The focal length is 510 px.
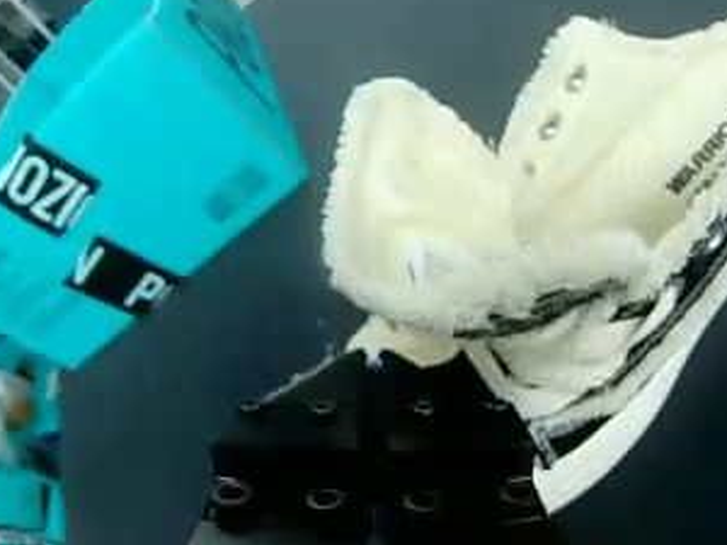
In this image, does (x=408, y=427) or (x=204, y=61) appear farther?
(x=204, y=61)

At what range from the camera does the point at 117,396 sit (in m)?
0.354

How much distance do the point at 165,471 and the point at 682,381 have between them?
0.942ft

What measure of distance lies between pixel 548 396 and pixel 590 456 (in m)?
0.061

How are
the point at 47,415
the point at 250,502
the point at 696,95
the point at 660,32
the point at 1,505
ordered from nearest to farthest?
the point at 250,502 → the point at 696,95 → the point at 660,32 → the point at 1,505 → the point at 47,415

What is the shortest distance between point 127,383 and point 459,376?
323mm

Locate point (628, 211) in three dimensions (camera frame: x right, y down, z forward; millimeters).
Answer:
(105, -20, 183)

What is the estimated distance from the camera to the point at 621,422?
6.74 inches

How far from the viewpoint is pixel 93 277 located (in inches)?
13.42

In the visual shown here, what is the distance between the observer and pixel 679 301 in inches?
4.71

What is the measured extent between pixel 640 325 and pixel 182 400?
0.280 meters

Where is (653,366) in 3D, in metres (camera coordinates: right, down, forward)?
(0.083, 0.031, 0.131)

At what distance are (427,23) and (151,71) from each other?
22.2 centimetres

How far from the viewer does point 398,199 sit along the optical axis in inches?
4.59

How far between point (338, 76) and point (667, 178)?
28.7cm

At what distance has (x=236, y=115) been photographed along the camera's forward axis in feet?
0.970

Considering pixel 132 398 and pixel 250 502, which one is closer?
pixel 250 502

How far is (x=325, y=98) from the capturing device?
0.389 metres

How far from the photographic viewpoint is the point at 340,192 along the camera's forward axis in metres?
0.108

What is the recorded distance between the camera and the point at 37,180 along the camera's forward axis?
0.274 meters

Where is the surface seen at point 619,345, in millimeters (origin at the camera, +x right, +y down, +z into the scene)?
(67, 22, 124)

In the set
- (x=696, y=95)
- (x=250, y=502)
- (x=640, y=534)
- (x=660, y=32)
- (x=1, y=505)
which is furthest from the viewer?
(x=1, y=505)
